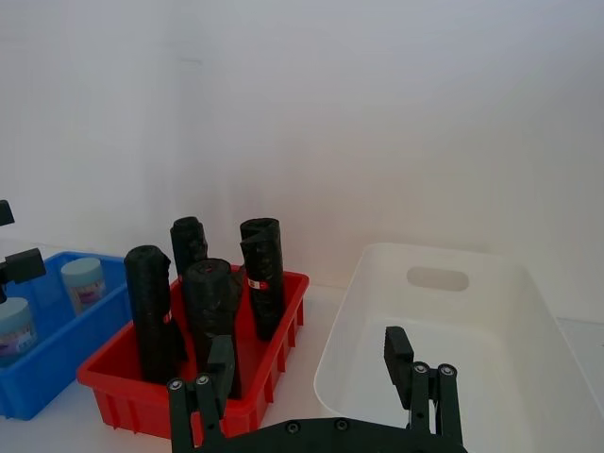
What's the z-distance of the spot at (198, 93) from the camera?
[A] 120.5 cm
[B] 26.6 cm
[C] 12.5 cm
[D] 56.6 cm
D
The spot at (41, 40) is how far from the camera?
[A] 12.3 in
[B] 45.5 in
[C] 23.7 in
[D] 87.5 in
C
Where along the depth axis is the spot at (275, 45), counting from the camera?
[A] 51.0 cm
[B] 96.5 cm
A
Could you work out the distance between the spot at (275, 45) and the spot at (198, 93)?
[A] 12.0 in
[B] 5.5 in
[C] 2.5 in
B
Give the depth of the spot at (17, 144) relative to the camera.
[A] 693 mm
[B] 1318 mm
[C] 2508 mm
A
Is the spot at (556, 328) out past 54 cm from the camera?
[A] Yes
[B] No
B
